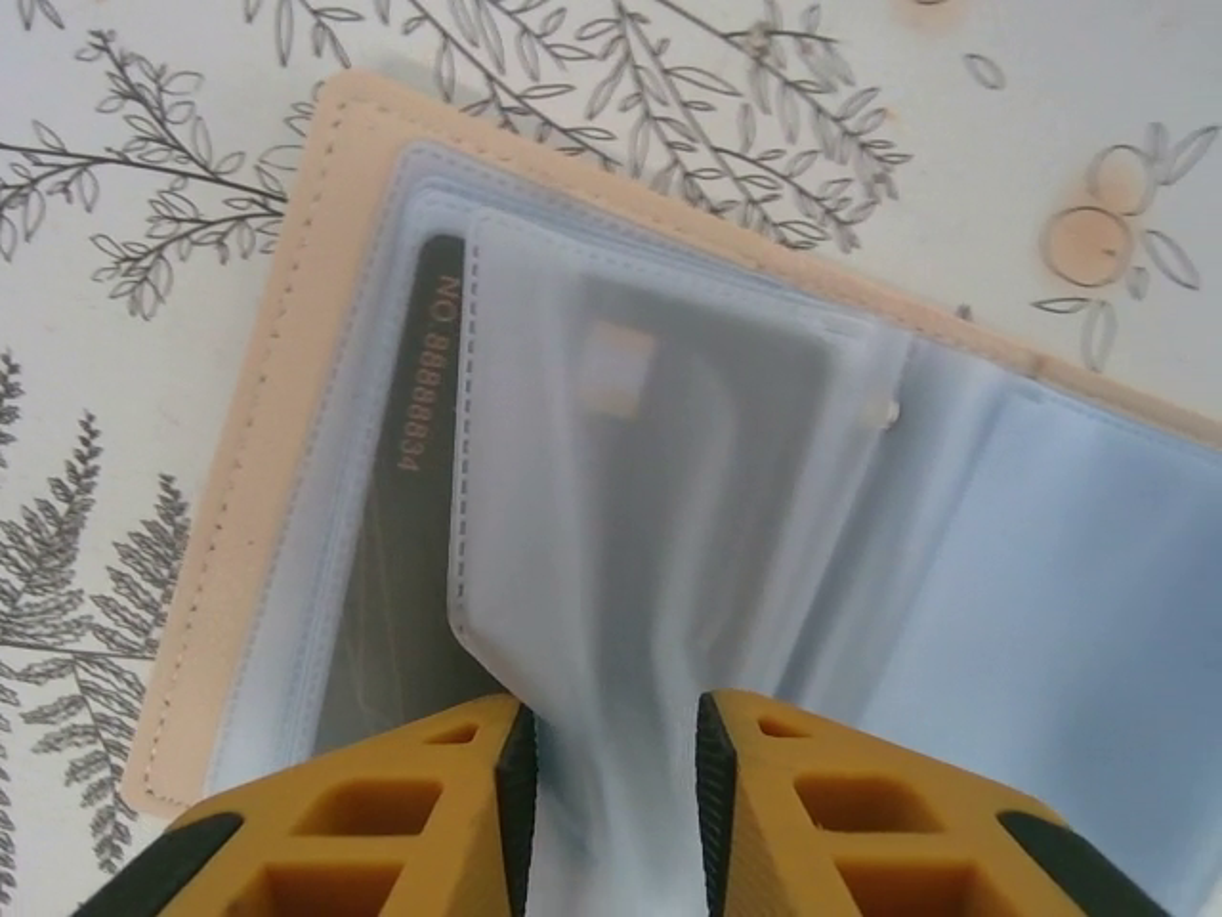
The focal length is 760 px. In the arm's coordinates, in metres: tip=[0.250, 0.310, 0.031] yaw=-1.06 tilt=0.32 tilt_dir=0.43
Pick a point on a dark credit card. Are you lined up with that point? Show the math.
Dark credit card: at (411, 497)
Spot straight below the gripper: (615, 691)
Error right in the image ≈ -0.028 m
Error up in the image ≈ 0.027 m
Image right, in the arm's axes = (cos(yaw), sin(yaw)) = (cos(-1.06), sin(-1.06)) = (0.489, -0.872)
Image up, in the arm's axes = (-sin(yaw), cos(yaw)) = (0.872, 0.489)
Move = error right × image right + error up × image up = -0.028 × (0.489, -0.872) + 0.027 × (0.872, 0.489) = (0.010, 0.038) m
New position = tip + move = (0.250, 0.310) + (0.010, 0.038) = (0.260, 0.348) m
Distance to move = √(0.010² + 0.038²) = 0.039 m
Lined up (within 0.02 m)? 0.039 ≥ 0.02, so no
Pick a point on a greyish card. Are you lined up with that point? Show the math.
Greyish card: at (726, 421)
Spot straight below the gripper: (615, 691)
Error right in the image ≈ 0.015 m
Error up in the image ≈ 0.037 m
Image right, in the arm's axes = (cos(yaw), sin(yaw)) = (cos(-1.06), sin(-1.06)) = (0.489, -0.872)
Image up, in the arm's axes = (-sin(yaw), cos(yaw)) = (0.872, 0.489)
Move = error right × image right + error up × image up = 0.015 × (0.489, -0.872) + 0.037 × (0.872, 0.489) = (0.040, 0.005) m
New position = tip + move = (0.250, 0.310) + (0.040, 0.005) = (0.290, 0.315) m
Distance to move = √(0.040² + 0.005²) = 0.040 m
Lined up (within 0.02 m)? 0.040 ≥ 0.02, so no
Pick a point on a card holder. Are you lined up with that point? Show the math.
Card holder: at (237, 478)
Spot straight below the gripper: (615, 691)
Error right in the image ≈ -0.052 m
Error up in the image ≈ 0.029 m
Image right, in the arm's axes = (cos(yaw), sin(yaw)) = (cos(-1.06), sin(-1.06)) = (0.489, -0.872)
Image up, in the arm's axes = (-sin(yaw), cos(yaw)) = (0.872, 0.489)
Move = error right × image right + error up × image up = -0.052 × (0.489, -0.872) + 0.029 × (0.872, 0.489) = (0.000, 0.060) m
New position = tip + move = (0.250, 0.310) + (0.000, 0.060) = (0.250, 0.370) m
Distance to move = √(0.000² + 0.060²) = 0.060 m
Lined up (within 0.02 m)? 0.060 ≥ 0.02, so no
